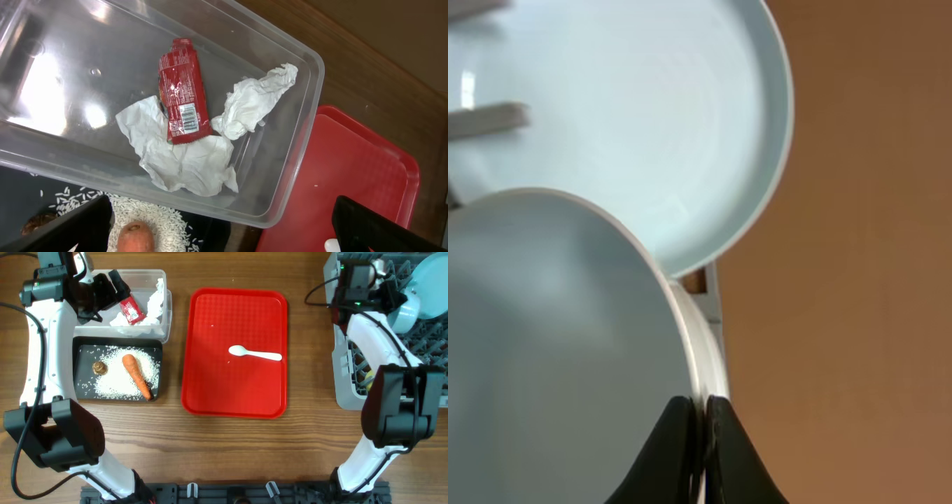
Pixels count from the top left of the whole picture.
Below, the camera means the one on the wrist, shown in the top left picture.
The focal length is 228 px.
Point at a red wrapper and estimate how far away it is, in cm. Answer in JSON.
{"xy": [183, 91], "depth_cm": 24.9}
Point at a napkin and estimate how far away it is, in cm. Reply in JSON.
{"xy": [189, 161], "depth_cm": 26.3}
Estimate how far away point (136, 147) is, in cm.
24.4
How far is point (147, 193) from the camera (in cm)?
18.8
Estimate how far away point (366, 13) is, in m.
0.409
